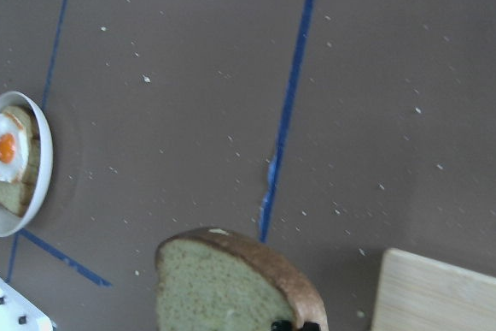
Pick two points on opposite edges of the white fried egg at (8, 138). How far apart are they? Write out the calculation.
Physical size: about 9.4 cm
Edges: (8, 113), (8, 181)
Apparent size = 181 - 113 = 68 px
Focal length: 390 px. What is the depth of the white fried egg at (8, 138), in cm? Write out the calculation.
Distance = focal length * physical size / apparent size = 390 * 9.4 / 68 = 53.9 cm
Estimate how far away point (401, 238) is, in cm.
28.9
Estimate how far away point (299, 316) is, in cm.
14.8
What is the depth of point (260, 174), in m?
0.360
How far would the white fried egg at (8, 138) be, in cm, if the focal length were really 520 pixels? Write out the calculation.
Distance = focal length * physical size / apparent size = 520 * 9.4 / 68 = 71.9 cm
